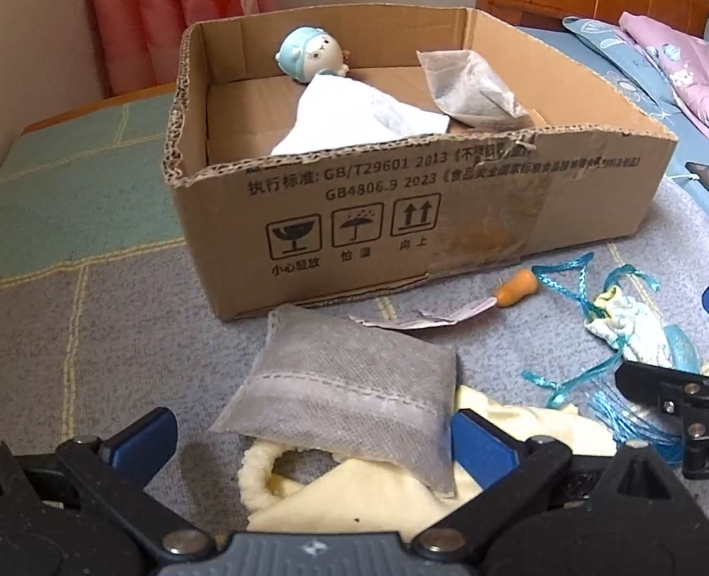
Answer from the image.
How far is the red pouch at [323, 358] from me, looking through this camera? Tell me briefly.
I don't see any red pouch in this image.

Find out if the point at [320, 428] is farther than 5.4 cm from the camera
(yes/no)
yes

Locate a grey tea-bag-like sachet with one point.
[471, 88]

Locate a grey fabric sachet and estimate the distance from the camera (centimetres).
[347, 389], 14.2 cm

